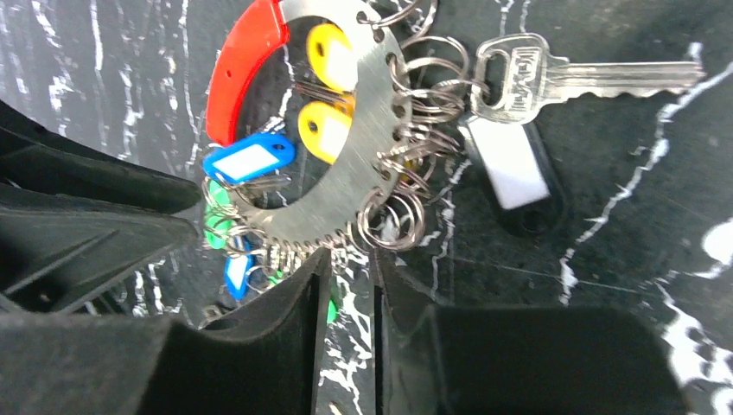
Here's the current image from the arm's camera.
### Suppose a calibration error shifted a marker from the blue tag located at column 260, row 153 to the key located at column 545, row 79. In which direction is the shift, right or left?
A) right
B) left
A

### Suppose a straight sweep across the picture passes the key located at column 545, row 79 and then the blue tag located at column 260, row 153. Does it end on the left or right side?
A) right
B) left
B

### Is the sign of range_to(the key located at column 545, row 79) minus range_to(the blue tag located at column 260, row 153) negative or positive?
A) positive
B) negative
B

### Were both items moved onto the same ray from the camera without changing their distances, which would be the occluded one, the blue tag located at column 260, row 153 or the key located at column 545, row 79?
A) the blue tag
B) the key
A

